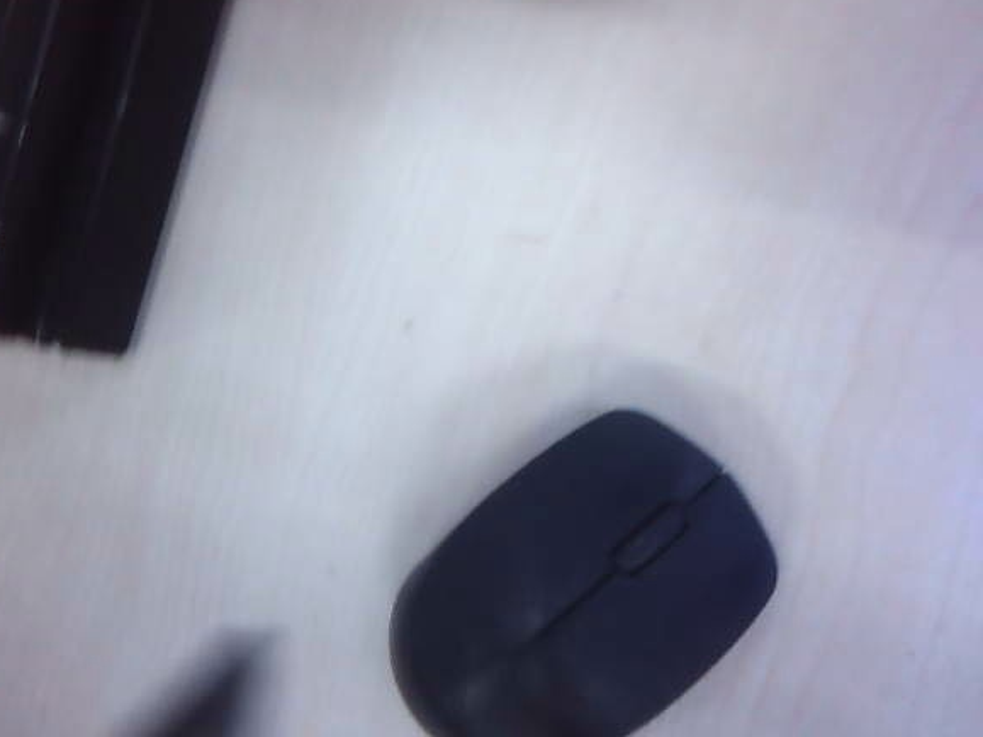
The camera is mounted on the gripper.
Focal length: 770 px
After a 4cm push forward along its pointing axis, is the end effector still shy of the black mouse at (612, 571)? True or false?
True.

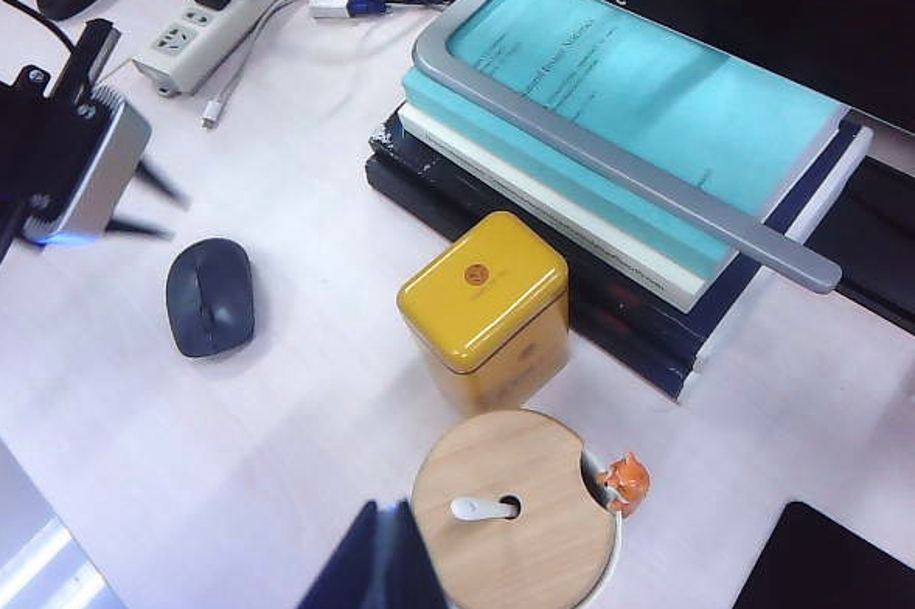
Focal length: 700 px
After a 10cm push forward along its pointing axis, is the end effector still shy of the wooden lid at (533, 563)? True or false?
True.

